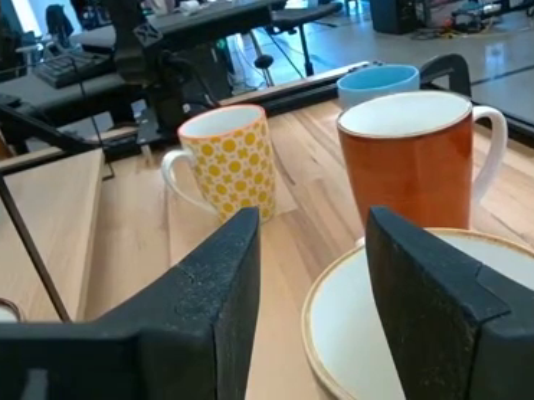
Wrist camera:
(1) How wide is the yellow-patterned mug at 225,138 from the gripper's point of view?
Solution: 10.4 centimeters
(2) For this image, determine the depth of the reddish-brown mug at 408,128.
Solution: 31.1 centimeters
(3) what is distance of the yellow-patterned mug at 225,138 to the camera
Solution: 41.6 centimeters
